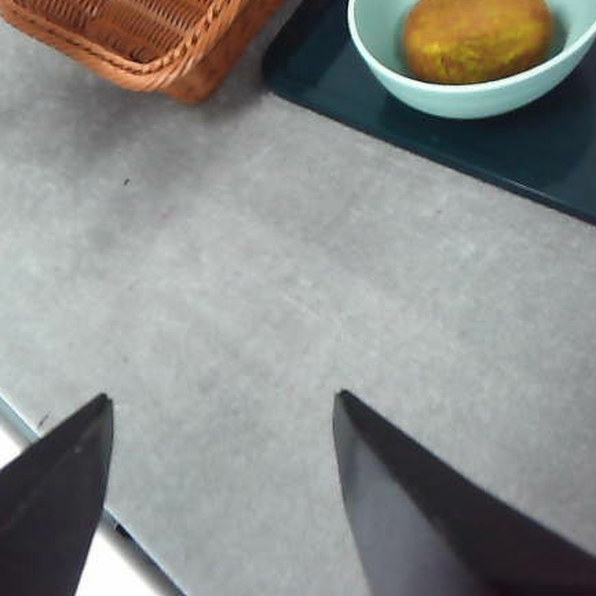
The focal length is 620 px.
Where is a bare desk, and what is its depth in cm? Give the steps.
Location: (223, 293)
Edge pixels: (117, 508), (318, 116)
Span in the image = sqrt((318 - 117)**2 + (508 - 116)**2) = 441 px
Real span ~ 24.8 cm
Depth = focal length * real span / span in the image = 620 * 24.8 / 441 = 34.9 cm
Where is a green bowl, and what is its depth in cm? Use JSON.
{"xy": [395, 51], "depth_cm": 34.0}
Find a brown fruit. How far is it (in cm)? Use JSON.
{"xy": [478, 28], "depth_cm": 29.8}
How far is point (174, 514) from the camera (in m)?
0.310
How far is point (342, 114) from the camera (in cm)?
36.1
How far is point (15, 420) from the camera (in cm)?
37.1
